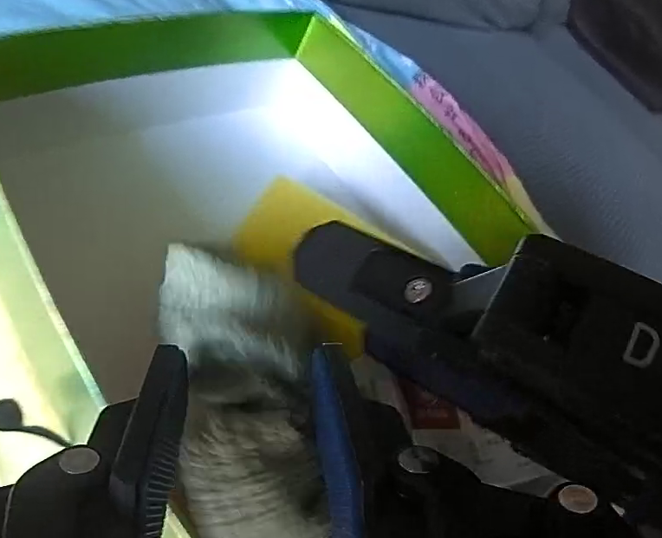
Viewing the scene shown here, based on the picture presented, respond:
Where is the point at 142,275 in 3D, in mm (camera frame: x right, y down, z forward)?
(-74, 3, 203)

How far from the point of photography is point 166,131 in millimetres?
249

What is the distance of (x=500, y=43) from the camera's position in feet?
2.108

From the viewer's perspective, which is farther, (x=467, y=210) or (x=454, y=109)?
(x=454, y=109)

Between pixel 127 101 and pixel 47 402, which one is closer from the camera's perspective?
pixel 47 402

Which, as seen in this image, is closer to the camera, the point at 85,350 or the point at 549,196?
the point at 85,350

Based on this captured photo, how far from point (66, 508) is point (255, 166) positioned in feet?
0.720

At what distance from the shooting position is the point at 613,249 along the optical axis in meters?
0.448

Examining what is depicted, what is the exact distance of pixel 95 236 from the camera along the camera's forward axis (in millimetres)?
201

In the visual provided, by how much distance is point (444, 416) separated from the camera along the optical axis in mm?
166

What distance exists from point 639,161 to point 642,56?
1.554ft

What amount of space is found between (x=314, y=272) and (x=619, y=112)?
2.825 ft

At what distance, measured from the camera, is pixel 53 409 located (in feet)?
0.518

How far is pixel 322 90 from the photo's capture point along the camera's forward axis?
27.5cm

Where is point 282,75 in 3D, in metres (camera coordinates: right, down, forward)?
(-0.025, -0.106, 0.280)

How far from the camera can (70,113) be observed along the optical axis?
203 millimetres

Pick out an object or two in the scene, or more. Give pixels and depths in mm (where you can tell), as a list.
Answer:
- grey fluffy plush toy (243, 323)
- yellow sponge (277, 210): 218 mm

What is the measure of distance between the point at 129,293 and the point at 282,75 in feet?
0.501
